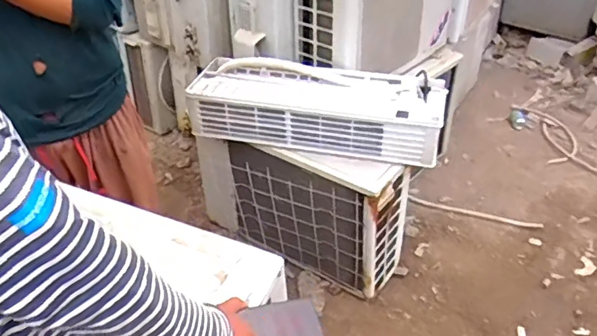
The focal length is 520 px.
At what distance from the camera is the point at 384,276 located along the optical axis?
1953 millimetres

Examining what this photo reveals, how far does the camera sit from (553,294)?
1.950 meters

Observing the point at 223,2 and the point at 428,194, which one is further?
the point at 428,194

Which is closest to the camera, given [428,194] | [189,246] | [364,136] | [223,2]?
[189,246]

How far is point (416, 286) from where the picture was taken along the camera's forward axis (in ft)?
6.541

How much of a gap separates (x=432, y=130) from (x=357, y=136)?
0.247 meters

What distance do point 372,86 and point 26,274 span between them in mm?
1431

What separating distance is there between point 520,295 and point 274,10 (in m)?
1.395

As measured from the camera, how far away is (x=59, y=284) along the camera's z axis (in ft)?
1.805

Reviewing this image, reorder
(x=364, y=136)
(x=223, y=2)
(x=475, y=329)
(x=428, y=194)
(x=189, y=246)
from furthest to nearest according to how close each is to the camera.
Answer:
(x=428, y=194) > (x=223, y=2) > (x=475, y=329) > (x=364, y=136) > (x=189, y=246)

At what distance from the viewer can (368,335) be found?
5.884ft

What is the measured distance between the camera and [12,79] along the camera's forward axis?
126.1 centimetres

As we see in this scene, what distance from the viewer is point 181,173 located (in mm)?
2622

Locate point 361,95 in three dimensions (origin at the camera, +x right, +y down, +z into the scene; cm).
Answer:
(21.9, -25.3, 181.5)

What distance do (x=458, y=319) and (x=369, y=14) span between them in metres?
1.151

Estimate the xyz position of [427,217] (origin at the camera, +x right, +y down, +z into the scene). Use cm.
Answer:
(55.7, 21.5, 225.7)

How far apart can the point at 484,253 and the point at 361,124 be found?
0.899 m

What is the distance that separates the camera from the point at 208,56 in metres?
2.294

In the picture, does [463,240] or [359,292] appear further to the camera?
[463,240]

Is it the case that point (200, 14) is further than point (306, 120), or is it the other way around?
point (200, 14)

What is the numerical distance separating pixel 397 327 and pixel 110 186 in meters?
1.065

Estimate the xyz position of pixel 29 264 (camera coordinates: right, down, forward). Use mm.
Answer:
(-266, 95, 517)

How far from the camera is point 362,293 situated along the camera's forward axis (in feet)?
6.375
